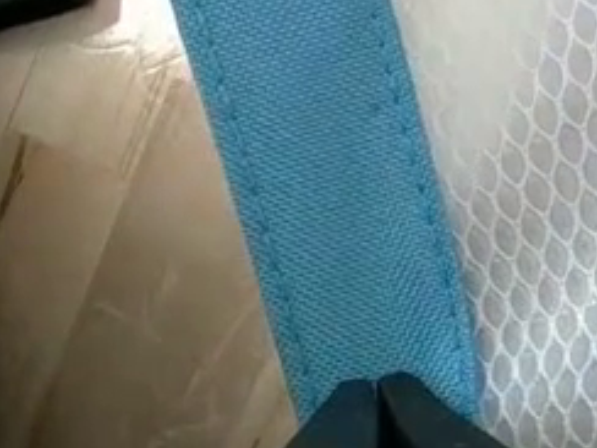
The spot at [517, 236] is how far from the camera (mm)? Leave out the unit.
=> 98
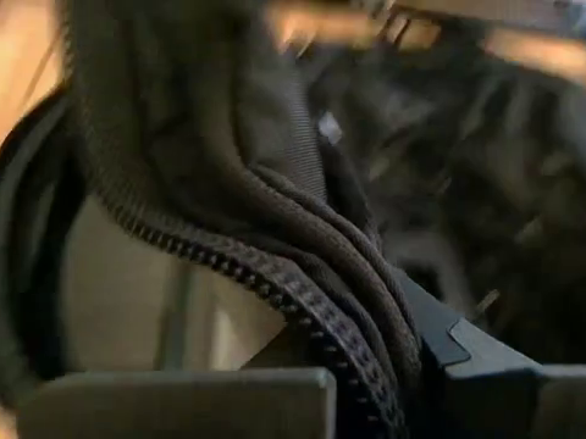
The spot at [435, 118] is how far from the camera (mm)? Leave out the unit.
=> 393
